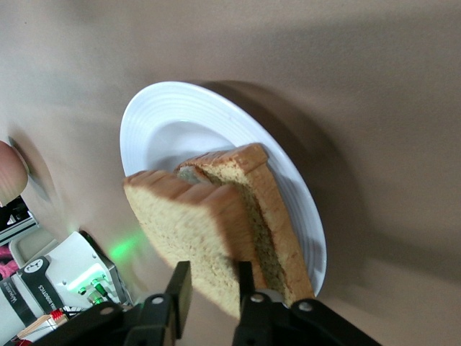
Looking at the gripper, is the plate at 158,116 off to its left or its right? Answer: Left
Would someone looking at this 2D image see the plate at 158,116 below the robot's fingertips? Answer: No
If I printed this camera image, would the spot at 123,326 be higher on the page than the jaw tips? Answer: No
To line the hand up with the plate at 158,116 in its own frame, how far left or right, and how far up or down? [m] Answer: Left: 0.047 m, then up: 0.098 m
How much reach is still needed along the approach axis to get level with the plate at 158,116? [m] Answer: 0.071 m
